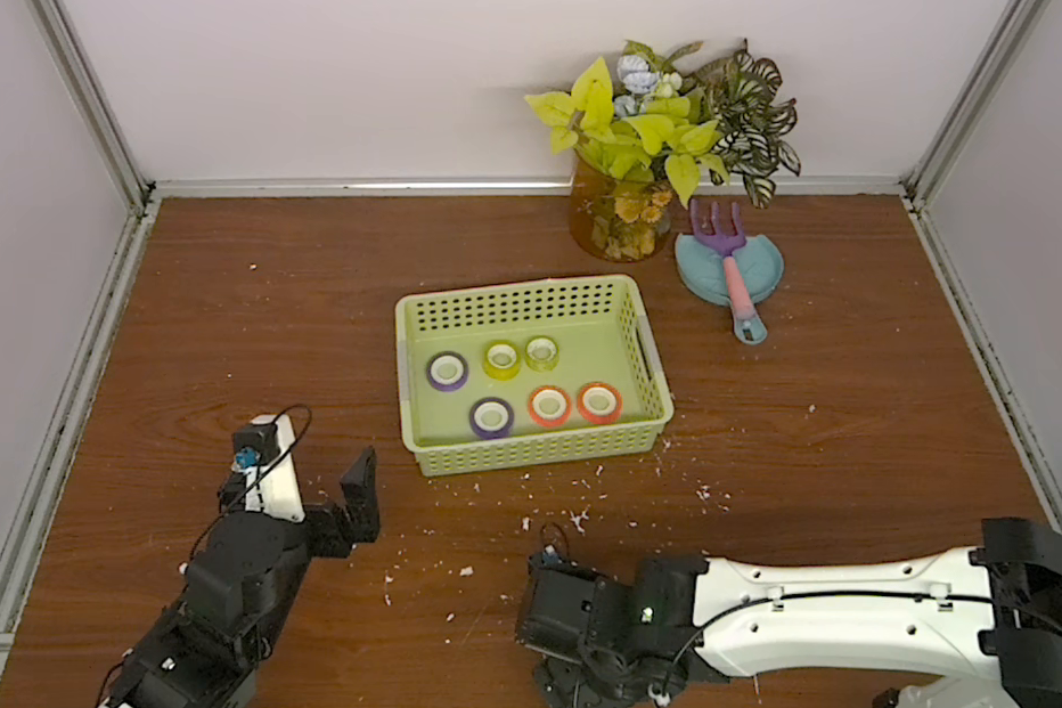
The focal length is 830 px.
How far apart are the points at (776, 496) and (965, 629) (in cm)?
49.3
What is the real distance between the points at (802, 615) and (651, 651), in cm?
10.6
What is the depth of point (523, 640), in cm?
62.7
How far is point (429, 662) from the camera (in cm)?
82.3
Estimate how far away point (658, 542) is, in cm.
89.7
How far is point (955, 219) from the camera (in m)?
1.230
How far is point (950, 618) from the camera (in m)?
0.451
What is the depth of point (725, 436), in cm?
97.7
